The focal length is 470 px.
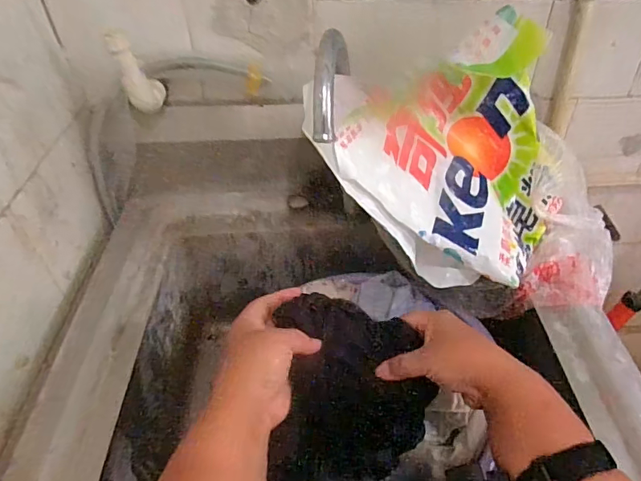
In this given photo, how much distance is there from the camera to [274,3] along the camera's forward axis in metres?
0.591

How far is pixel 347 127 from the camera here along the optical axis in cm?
50.4

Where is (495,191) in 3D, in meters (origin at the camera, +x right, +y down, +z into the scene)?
(0.222, -0.062, 0.574)

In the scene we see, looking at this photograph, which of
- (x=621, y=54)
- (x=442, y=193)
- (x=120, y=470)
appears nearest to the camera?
(x=120, y=470)

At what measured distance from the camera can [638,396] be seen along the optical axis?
419mm

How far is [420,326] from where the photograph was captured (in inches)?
17.29

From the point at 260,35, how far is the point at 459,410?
50.9 cm

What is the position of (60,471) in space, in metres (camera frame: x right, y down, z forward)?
(-0.215, 0.195, 0.417)

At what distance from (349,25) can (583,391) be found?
0.506 meters

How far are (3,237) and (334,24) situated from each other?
43.2 centimetres

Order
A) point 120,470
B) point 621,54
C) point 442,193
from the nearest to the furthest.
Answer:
point 120,470 < point 442,193 < point 621,54

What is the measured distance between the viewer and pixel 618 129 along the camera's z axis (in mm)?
677

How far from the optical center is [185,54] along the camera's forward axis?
2.057 feet

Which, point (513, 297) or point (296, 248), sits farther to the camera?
point (296, 248)

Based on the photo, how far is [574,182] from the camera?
1.955 feet

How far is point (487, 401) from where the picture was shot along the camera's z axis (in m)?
0.376

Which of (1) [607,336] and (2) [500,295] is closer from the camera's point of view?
(1) [607,336]

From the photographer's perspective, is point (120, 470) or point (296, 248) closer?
point (120, 470)

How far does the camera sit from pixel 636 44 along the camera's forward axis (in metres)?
0.593

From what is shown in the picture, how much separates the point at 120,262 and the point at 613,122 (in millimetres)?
715

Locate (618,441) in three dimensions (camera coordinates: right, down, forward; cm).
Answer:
(27.5, 18.5, 39.7)

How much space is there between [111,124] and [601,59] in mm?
656

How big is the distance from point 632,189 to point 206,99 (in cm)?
67.9
